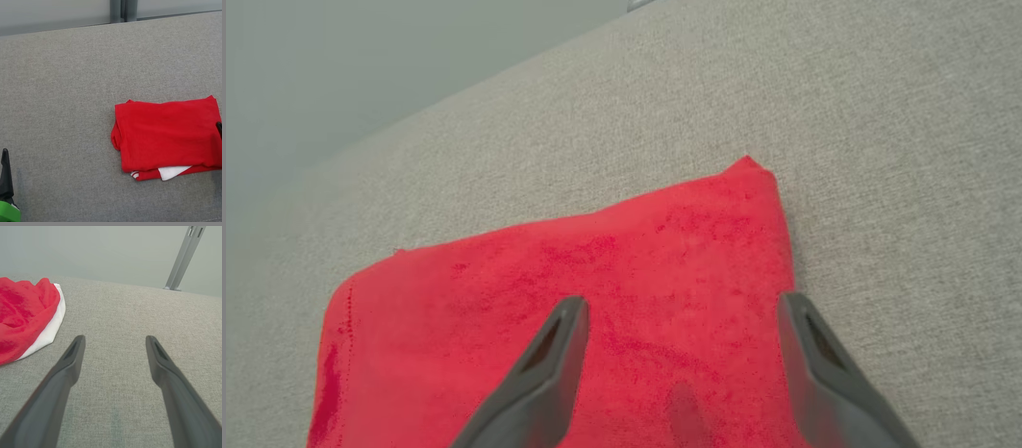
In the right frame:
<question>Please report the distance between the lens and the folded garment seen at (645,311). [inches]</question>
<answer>About 6.8 inches</answer>
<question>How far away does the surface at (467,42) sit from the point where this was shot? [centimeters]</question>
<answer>About 74.0 centimeters</answer>
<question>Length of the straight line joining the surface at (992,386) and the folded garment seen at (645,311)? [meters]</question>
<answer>About 0.114 meters</answer>
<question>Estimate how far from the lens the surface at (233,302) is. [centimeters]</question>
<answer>About 39.5 centimeters</answer>
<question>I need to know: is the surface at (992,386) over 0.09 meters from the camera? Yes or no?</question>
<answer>Yes</answer>
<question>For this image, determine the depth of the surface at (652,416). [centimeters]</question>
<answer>About 15.4 centimeters</answer>
